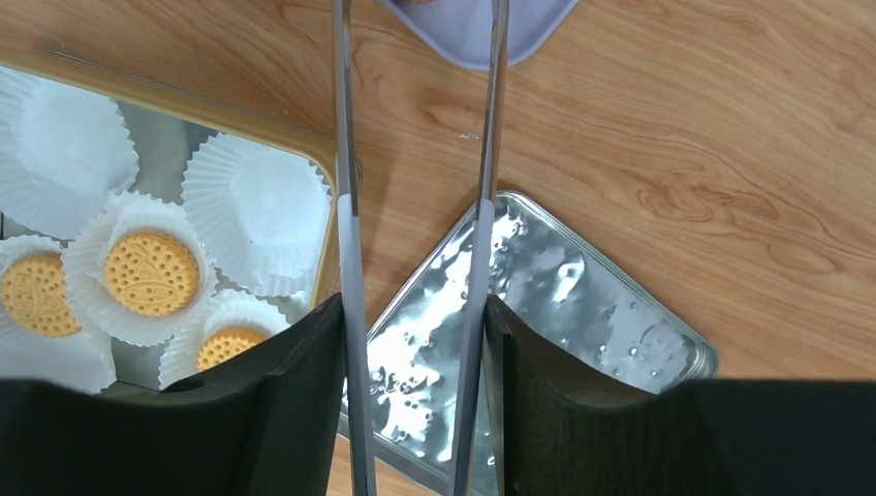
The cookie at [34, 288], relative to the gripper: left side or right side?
Left.
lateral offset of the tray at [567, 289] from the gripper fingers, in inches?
3.3 inches right.
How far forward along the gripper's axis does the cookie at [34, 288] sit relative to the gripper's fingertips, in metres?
0.054 metres.
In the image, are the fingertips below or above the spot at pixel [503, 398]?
Above.
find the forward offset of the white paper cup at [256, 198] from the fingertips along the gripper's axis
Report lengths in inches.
3.4 inches.
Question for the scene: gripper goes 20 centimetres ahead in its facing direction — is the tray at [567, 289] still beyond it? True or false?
False.
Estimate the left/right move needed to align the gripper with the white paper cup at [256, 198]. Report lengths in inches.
3.4 inches left.
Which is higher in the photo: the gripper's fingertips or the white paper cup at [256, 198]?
The white paper cup at [256, 198].
